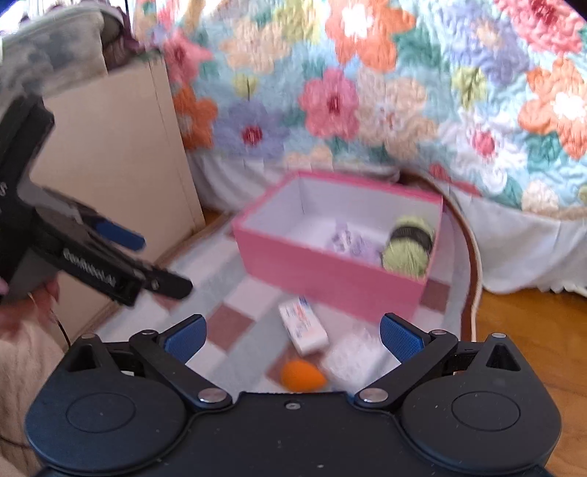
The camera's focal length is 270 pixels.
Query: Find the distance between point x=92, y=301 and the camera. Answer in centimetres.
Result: 40 cm
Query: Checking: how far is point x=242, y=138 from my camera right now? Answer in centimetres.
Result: 54 cm
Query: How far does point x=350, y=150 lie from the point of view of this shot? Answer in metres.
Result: 0.51 m
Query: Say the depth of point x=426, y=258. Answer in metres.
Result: 0.38 m
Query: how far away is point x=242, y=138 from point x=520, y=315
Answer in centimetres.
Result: 64 cm
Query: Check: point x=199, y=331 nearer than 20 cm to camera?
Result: yes
